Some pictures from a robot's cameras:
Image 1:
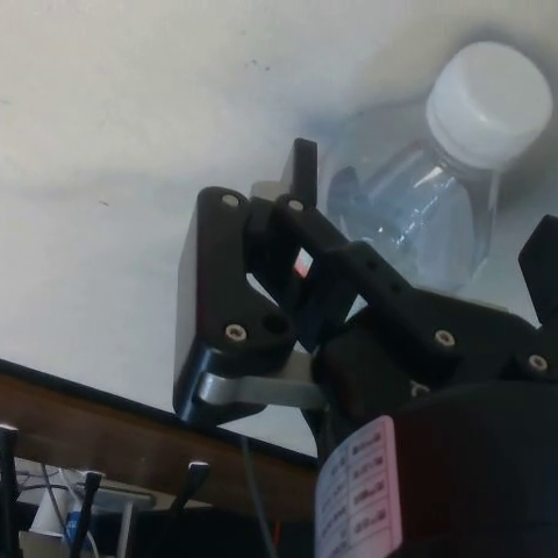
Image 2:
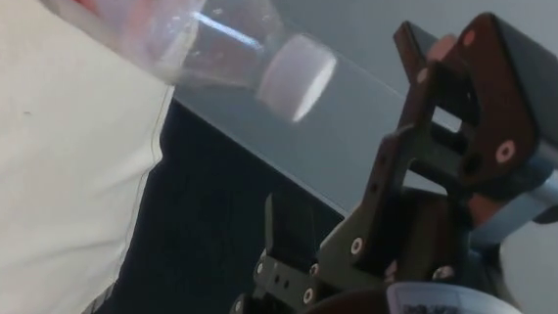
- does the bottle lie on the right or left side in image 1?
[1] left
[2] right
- [2]
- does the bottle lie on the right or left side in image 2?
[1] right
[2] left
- [2]
